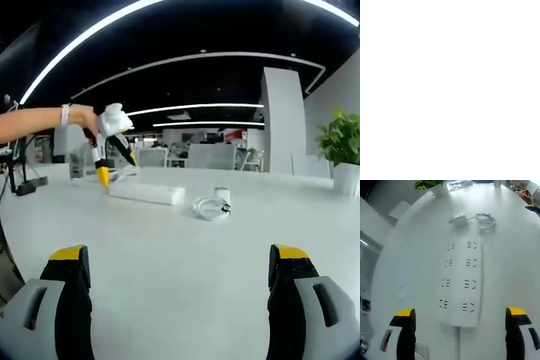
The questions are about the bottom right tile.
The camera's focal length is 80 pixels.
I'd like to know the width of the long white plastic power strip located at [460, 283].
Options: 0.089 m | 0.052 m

0.089 m

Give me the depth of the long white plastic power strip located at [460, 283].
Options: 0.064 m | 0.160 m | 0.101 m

0.160 m

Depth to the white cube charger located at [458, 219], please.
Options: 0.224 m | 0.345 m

0.224 m

